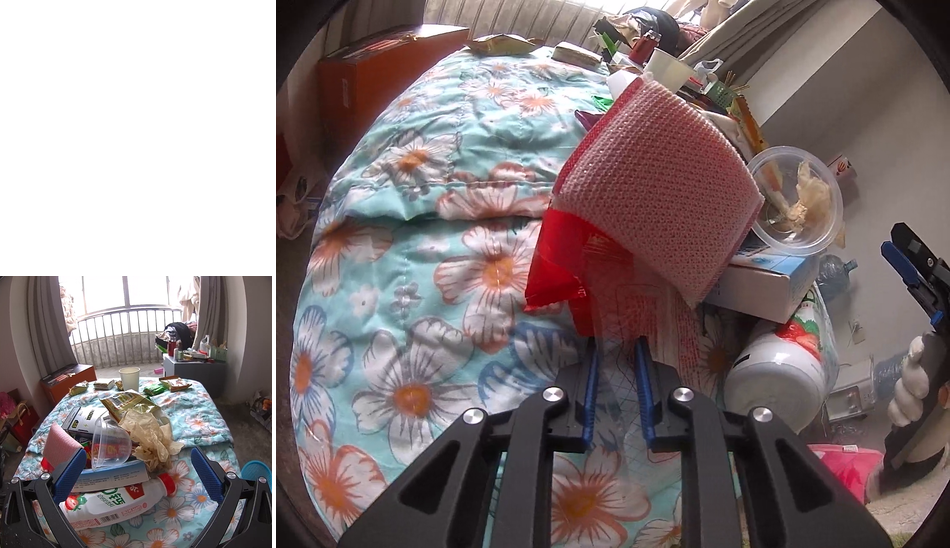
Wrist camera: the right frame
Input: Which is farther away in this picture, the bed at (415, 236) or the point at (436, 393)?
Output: bed at (415, 236)
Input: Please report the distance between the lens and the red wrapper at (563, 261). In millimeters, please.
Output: 107
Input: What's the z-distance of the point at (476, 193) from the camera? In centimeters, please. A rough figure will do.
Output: 13
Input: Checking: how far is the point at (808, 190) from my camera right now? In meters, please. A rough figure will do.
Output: 0.17
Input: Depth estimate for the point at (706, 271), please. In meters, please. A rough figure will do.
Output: 0.14
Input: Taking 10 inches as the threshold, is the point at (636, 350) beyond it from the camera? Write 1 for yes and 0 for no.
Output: 0
